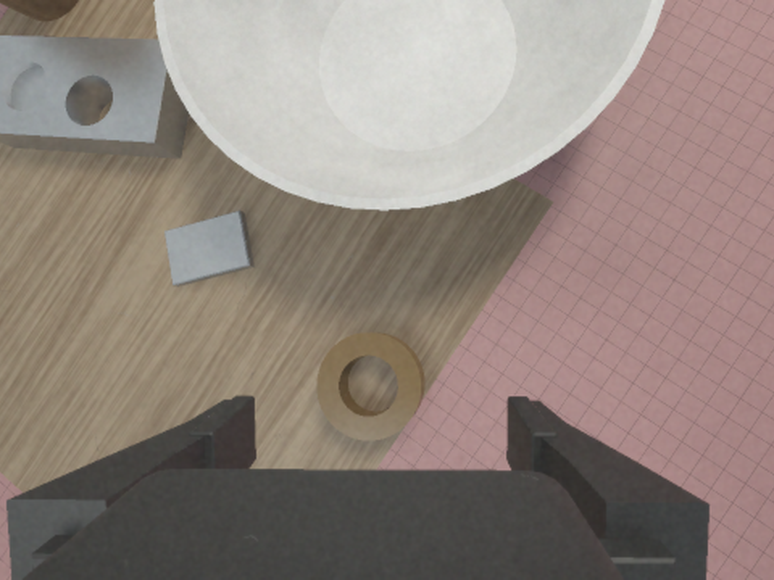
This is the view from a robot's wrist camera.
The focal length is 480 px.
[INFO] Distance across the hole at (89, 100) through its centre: 1.3 inches
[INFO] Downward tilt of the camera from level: 78°
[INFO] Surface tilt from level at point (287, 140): 56°
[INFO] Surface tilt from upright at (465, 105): 90°
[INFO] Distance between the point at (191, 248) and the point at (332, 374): 4.7 inches
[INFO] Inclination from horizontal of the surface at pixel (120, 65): 0°
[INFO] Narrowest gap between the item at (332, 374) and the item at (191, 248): 2.9 inches
